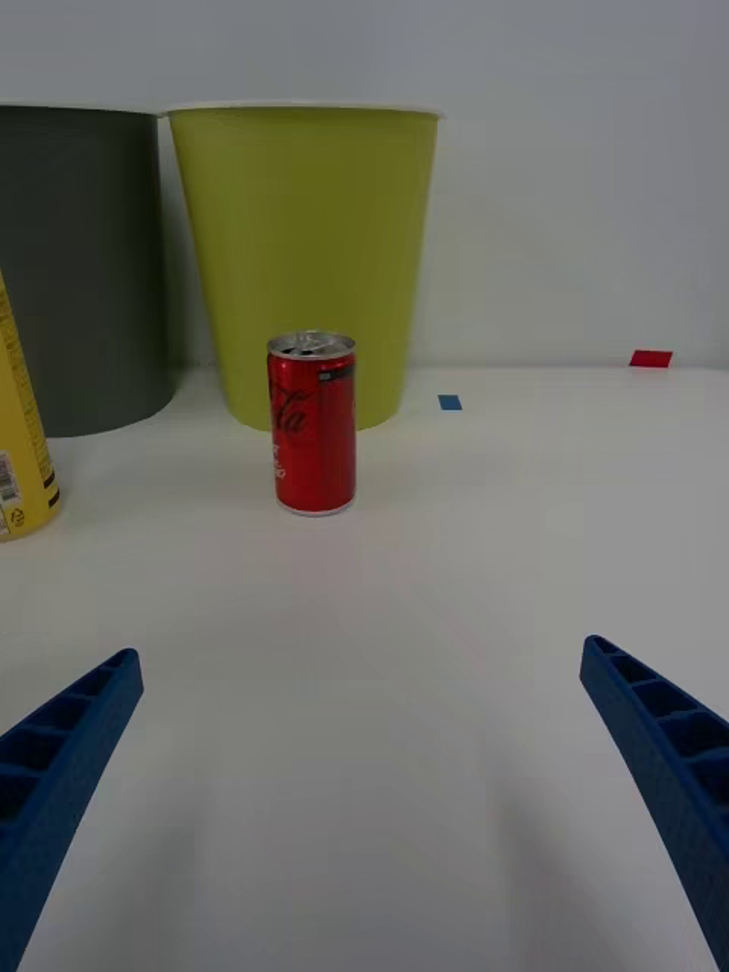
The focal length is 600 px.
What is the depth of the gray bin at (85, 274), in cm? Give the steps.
Physical size ≈ 22.4 cm
Edge pixels: (71, 108), (98, 434)
Size in the image = √((98 − 71)² + (434 − 108)²) = 327 px
Distance = focal length × physical size / size in the image = 600 × 22.4 / 327 = 41.1 cm
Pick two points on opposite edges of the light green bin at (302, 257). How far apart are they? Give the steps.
Physical size ≈ 16.7 cm
Edge pixels: (199, 269), (418, 269)
Size in the image = 418 − 199 = 219 px
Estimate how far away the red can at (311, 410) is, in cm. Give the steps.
Physical size ≈ 11.2 cm
Edge pixels: (310, 331), (313, 513)
Size in the image = √((313 − 310)² + (513 − 331)²) = 182 px
Distance = focal length × physical size / size in the image = 600 × 11.2 / 182 = 36.9 cm
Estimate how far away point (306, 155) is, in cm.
36.5
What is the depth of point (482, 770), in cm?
22.4
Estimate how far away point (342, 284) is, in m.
0.42
